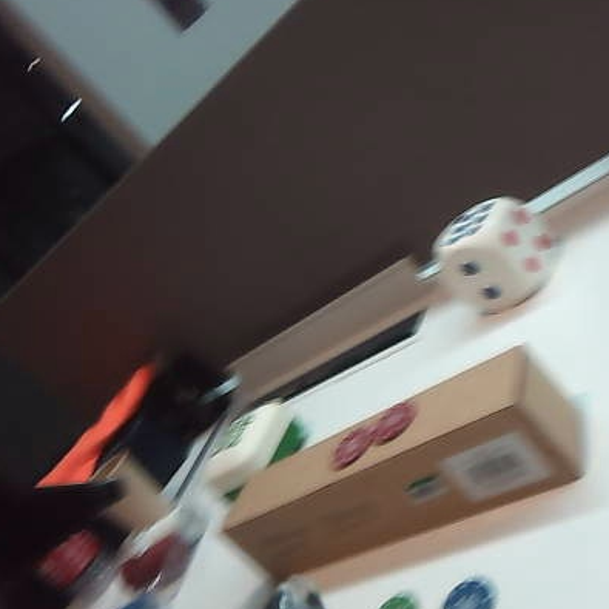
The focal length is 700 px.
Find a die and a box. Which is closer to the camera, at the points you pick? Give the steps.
Die: pixel (495, 252), depth ≈ 63.4 cm
Box: pixel (492, 438), depth ≈ 43.1 cm
Depths: 43.1 < 63.4
Closer: box
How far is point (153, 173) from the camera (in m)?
0.903
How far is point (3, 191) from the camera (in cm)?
369.9
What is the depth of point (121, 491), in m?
0.442
